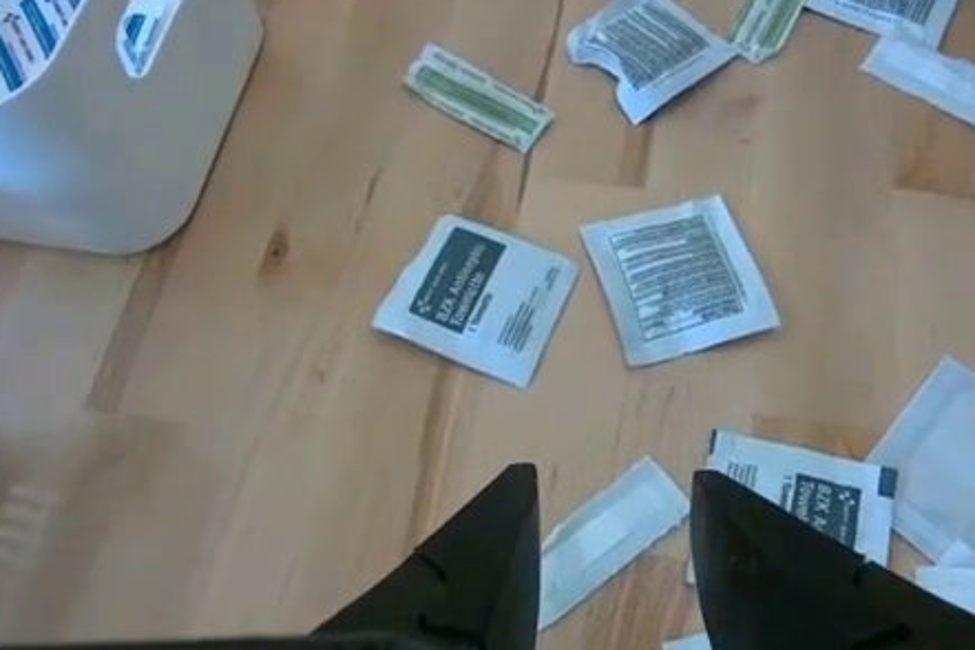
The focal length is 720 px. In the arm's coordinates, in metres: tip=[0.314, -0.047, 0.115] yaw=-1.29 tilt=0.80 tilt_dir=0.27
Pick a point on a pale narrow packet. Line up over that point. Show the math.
Pale narrow packet: at (604, 536)
Where the gripper would land: (591, 601)
Offset right in the picture ≈ 0.004 m
Offset up in the picture ≈ 0.019 m
Picture right, in the arm's axes = (cos(yaw), sin(yaw)) = (cos(-1.29), sin(-1.29)) = (0.277, -0.961)
Picture up, in the arm's axes = (-sin(yaw), cos(yaw)) = (0.961, 0.277)
Move = offset right × picture right + offset up × picture up = 0.004 × (0.277, -0.961) + 0.019 × (0.961, 0.277) = (0.019, 0.001) m
Goal = tip + move = (0.314, -0.047) + (0.019, 0.001) = (0.333, -0.046) m
Distance to move = √(0.019² + 0.001²) = 0.019 m
Lined up already (within 0.02 m)? 0.019 < 0.02, so yes
